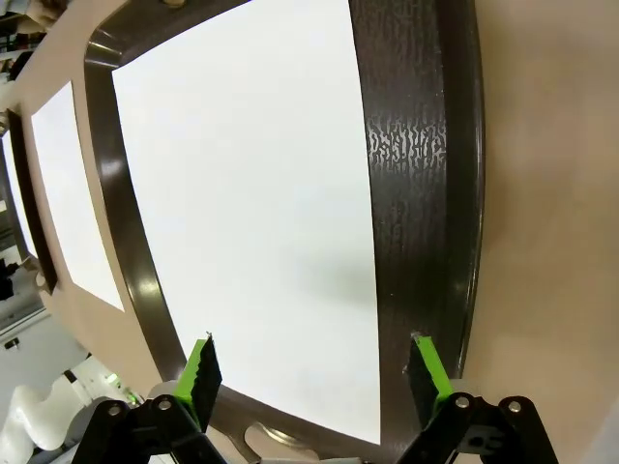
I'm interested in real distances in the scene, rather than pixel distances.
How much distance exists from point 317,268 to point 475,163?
0.102 metres

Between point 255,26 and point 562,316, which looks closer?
point 562,316

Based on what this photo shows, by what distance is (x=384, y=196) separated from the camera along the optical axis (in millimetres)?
158

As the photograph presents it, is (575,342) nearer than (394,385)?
Yes

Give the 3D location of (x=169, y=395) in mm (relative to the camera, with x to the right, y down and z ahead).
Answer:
(-42, 46, 92)

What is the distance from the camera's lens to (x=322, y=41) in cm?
14.4

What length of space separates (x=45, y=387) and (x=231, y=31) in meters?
4.853

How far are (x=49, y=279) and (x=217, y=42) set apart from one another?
63.6 cm

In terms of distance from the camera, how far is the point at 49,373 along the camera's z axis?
325.4cm

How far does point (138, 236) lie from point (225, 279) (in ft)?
0.351

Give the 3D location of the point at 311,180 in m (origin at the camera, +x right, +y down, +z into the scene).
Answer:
(0.001, -0.031, 0.176)

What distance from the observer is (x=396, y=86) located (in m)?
0.136

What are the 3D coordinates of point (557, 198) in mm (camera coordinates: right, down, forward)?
(104, -18, 120)

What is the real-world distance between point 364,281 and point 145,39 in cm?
22.4

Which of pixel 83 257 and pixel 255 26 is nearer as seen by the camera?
pixel 255 26

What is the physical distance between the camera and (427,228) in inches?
5.99

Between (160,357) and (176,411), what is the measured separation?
28.0 centimetres

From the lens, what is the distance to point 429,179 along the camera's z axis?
0.471 ft

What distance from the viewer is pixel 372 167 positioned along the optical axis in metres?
0.156

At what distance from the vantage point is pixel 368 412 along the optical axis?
0.217m

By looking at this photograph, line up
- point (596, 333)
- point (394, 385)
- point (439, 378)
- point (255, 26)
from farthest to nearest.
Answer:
point (394, 385) → point (255, 26) → point (596, 333) → point (439, 378)

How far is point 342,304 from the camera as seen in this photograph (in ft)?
0.637

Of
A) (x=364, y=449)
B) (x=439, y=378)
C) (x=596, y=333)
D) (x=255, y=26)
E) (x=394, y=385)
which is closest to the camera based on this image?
(x=439, y=378)
